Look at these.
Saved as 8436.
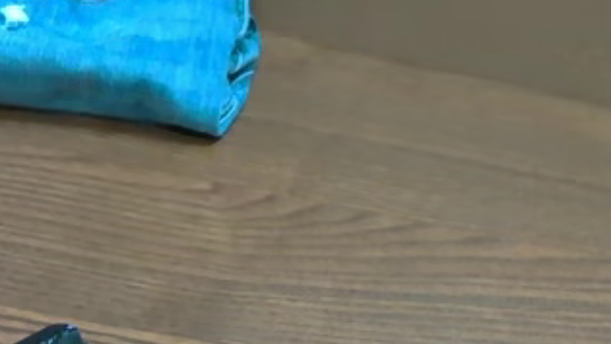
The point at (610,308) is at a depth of thirty-six centimetres.
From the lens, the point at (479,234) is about forty centimetres away.
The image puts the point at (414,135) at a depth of forty-nine centimetres.
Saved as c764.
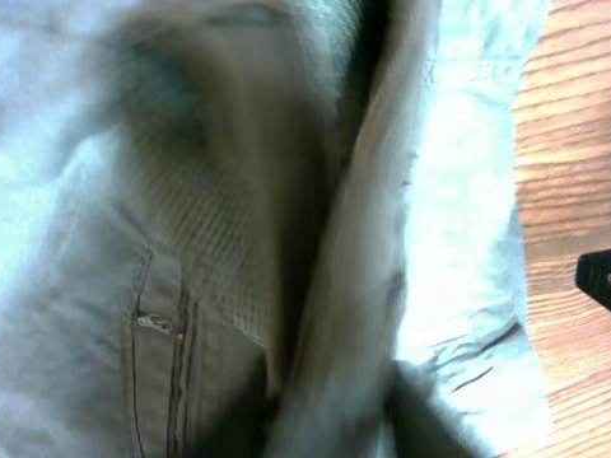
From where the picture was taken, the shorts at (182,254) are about twenty-two centimetres away.
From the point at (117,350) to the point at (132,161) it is ten centimetres.
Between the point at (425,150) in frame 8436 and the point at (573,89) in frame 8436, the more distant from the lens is the point at (573,89) in frame 8436.
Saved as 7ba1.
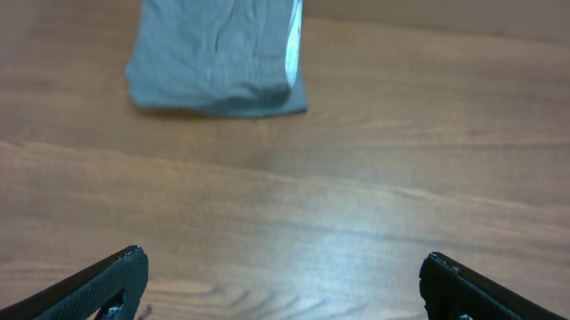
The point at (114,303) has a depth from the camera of eight centimetres.
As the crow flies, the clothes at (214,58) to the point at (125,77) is nineteen centimetres.
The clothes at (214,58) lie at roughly forty-three centimetres from the camera.
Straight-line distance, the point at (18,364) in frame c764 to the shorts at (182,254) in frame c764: ten centimetres.
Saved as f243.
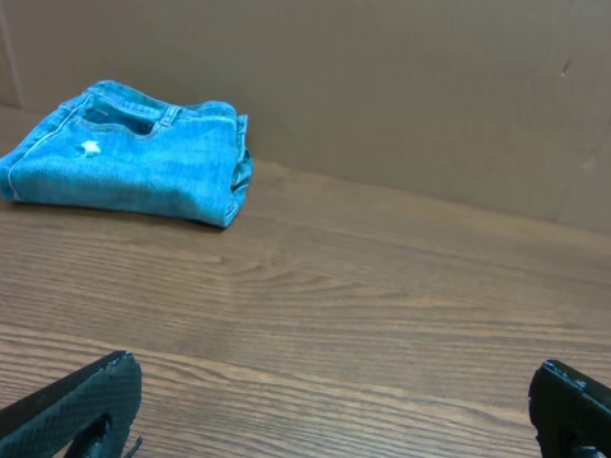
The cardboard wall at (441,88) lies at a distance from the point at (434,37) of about six centimetres.
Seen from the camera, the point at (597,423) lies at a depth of seven centimetres.
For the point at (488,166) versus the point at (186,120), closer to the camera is the point at (186,120).
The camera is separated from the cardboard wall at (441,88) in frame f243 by fifty-three centimetres.
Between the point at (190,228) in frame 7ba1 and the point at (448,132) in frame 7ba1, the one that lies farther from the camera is the point at (448,132) in frame 7ba1.
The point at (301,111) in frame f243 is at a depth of fifty-seven centimetres.
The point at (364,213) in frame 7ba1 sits forty centimetres from the camera.
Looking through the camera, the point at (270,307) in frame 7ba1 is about thirty-four centimetres away.
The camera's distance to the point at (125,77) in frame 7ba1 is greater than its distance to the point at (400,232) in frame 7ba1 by eleven centimetres.
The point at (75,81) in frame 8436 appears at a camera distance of forty-one centimetres.
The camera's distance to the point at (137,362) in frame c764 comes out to twenty-three centimetres.
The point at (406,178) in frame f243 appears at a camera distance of sixty-one centimetres.
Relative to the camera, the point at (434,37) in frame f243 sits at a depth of fifty centimetres.
